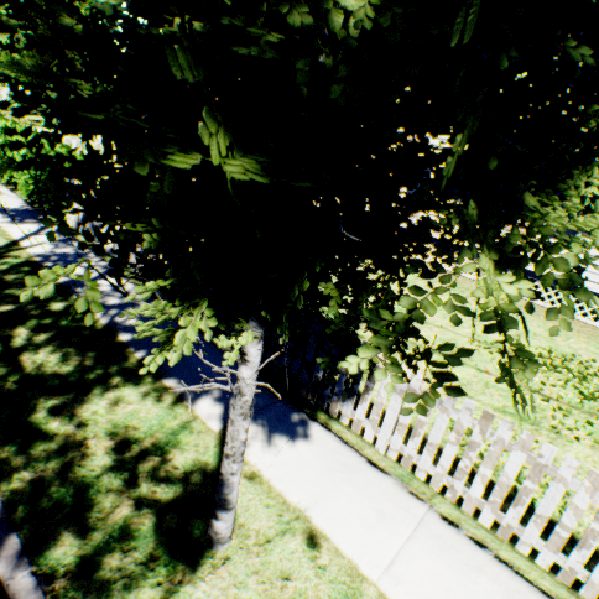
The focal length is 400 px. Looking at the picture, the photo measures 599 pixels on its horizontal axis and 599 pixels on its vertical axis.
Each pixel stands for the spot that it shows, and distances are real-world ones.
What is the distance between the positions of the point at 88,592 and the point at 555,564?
431cm

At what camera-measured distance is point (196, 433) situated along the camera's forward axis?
4.61 metres

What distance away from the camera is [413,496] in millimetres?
4363

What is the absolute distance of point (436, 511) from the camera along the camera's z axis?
4.23 metres

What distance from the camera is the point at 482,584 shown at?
3586mm

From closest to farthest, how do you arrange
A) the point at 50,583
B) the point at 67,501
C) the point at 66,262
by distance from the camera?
the point at 50,583 → the point at 67,501 → the point at 66,262

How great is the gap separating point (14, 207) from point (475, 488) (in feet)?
40.8

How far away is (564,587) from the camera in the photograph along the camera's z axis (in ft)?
12.4

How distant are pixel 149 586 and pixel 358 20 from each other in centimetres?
382

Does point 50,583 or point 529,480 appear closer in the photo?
point 50,583

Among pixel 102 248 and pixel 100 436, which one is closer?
pixel 102 248

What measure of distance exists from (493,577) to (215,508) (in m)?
2.65

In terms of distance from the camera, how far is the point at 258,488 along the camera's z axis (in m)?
4.09

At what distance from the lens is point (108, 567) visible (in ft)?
10.4

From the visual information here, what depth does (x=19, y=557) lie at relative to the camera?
10.3 ft

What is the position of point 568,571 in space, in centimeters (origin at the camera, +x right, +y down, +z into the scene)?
(256, 258, 373)

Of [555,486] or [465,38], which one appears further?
[555,486]

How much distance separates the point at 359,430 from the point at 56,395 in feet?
12.1

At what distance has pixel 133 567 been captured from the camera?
3203mm

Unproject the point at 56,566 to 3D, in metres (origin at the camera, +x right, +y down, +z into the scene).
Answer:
(-1.84, 2.02, 3.12)

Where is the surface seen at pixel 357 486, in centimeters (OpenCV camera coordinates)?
(64, 204, 434)

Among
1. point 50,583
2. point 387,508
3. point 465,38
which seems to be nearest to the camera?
point 465,38

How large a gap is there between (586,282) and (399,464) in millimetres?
10223
